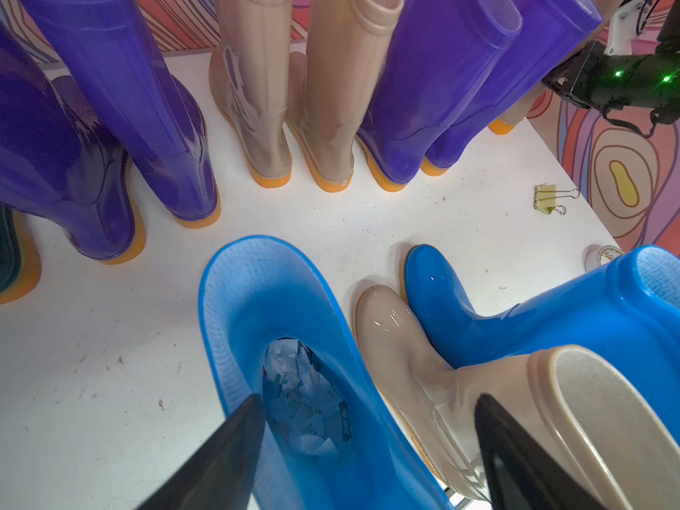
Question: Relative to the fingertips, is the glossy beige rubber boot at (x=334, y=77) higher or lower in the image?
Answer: higher

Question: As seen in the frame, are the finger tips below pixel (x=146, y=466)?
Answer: no

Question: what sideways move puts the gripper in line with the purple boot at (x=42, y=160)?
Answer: left by 22.8 cm

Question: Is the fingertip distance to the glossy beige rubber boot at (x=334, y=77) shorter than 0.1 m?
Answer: no

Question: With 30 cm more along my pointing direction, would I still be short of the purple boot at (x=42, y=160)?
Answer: no

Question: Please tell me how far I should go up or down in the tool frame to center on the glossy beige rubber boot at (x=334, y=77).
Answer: up by 10.4 cm

